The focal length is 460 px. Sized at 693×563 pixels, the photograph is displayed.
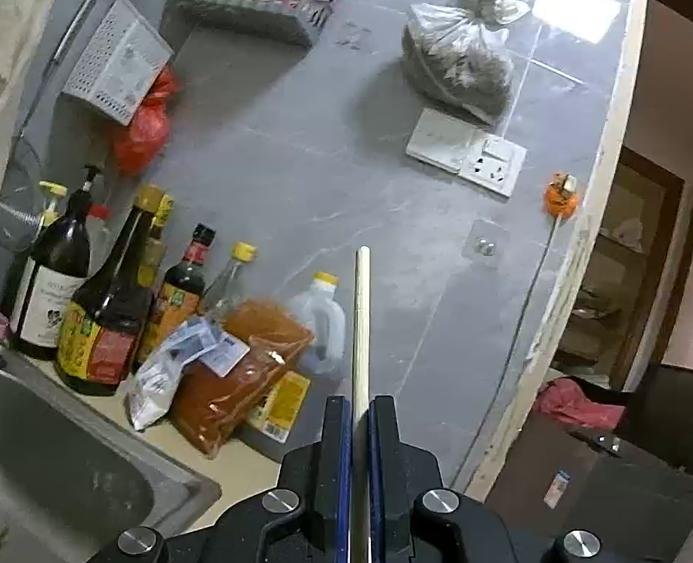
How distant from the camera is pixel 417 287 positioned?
0.662 m

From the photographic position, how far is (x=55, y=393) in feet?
1.485

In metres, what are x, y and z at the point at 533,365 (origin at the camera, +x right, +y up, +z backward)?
(0.282, -0.125, -0.649)

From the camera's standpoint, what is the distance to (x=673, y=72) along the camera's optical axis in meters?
1.451

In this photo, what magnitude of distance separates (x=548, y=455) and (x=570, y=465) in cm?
13.6

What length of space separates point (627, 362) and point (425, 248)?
5.134 feet

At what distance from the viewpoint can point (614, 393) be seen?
1.598m

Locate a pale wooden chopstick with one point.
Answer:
(360, 327)

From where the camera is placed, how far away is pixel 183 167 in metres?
0.719

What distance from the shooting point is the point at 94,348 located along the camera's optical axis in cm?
48.1

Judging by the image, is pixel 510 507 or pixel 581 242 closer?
pixel 581 242

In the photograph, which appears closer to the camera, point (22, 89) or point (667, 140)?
point (22, 89)

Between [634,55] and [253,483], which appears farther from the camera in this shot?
[634,55]

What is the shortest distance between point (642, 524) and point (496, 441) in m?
0.756

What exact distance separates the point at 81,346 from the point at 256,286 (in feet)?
0.934

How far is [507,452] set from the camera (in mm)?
646

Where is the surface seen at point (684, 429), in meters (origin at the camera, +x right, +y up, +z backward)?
(1.030, -0.444, -1.075)

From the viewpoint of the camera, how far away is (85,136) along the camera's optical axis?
61.1cm
